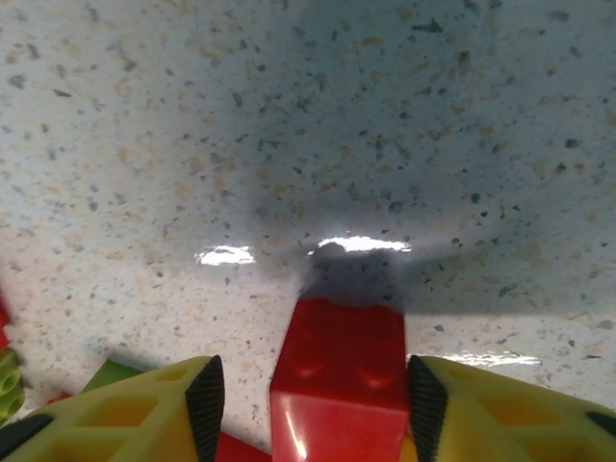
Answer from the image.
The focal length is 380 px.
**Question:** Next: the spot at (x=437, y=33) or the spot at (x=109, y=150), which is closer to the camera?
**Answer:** The spot at (x=437, y=33).

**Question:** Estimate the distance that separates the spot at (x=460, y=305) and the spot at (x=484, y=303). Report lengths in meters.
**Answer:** 0.006 m.

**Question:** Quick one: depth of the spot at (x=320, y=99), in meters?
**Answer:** 0.082 m.

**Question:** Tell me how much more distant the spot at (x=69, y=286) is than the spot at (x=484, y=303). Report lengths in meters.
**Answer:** 0.026 m.

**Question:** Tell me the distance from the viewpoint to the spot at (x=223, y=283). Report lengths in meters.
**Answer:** 0.113 m.

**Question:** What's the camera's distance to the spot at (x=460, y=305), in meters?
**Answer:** 0.101 m.

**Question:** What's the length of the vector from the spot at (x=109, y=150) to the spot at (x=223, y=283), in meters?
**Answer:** 0.048 m.

